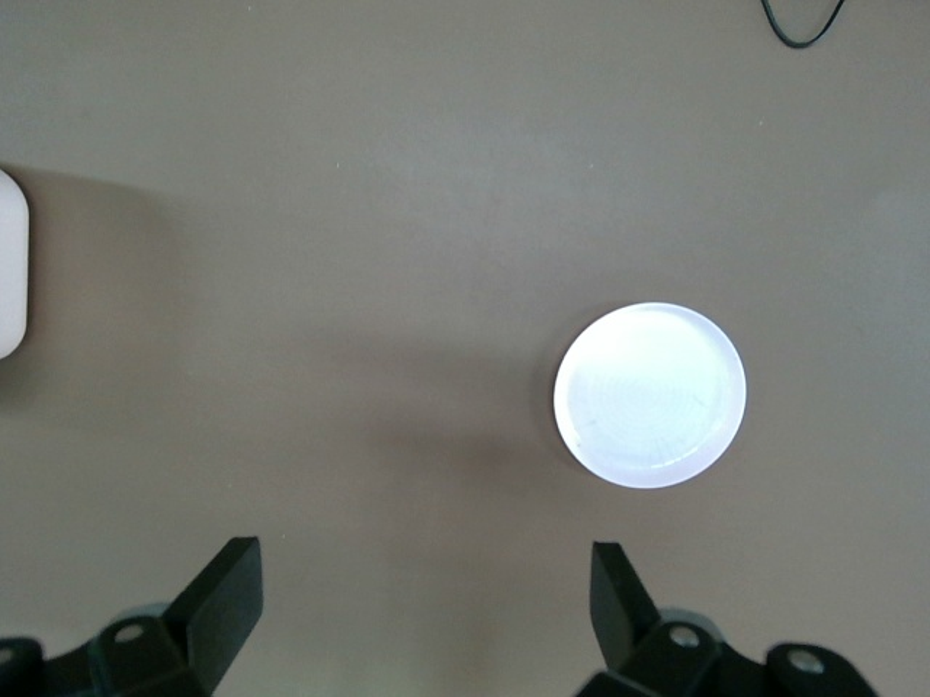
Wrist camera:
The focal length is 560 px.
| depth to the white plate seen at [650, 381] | 558 millimeters |
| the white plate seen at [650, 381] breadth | 187 millimeters |
